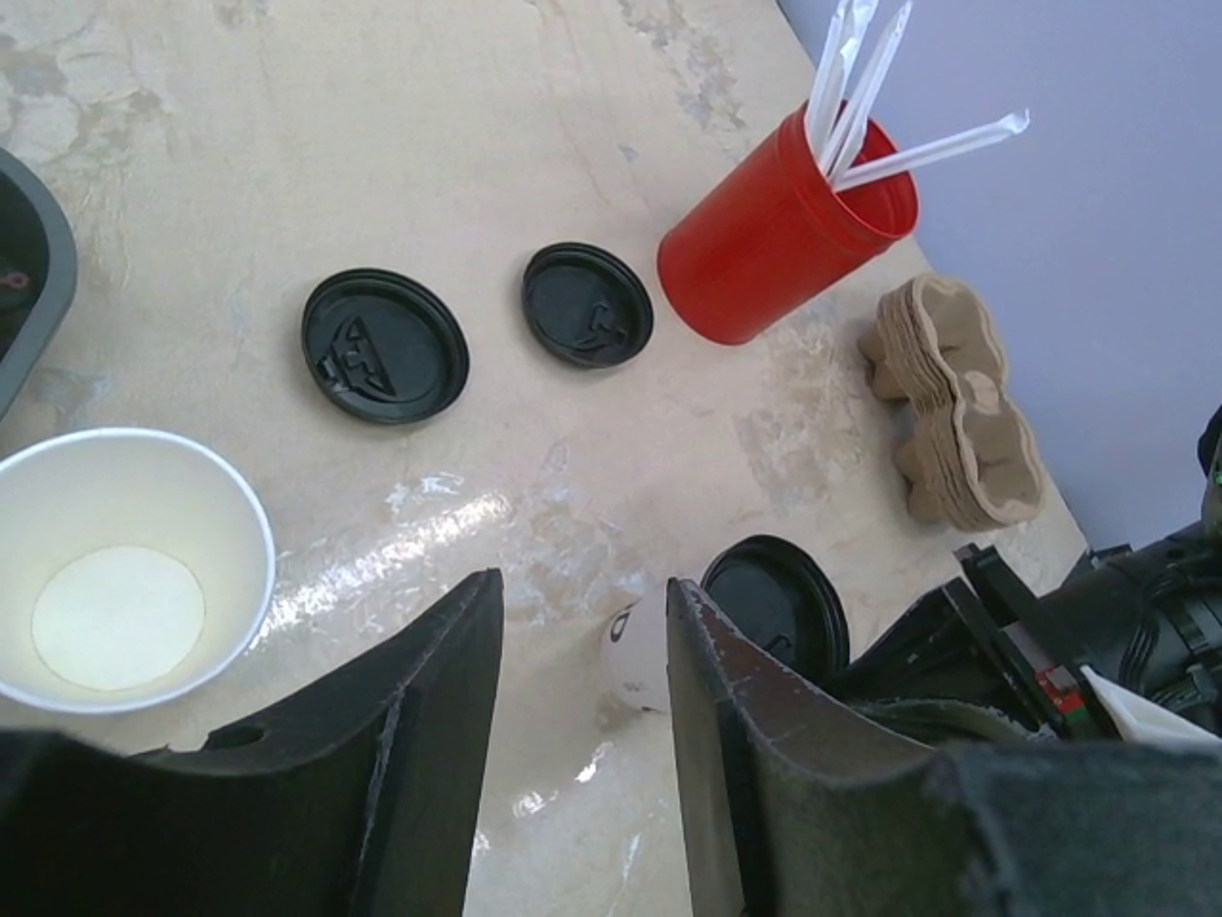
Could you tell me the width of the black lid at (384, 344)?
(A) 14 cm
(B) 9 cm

(B) 9 cm

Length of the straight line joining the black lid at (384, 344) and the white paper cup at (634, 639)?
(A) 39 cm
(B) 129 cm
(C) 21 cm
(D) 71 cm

(C) 21 cm

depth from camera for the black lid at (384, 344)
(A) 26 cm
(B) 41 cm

(B) 41 cm

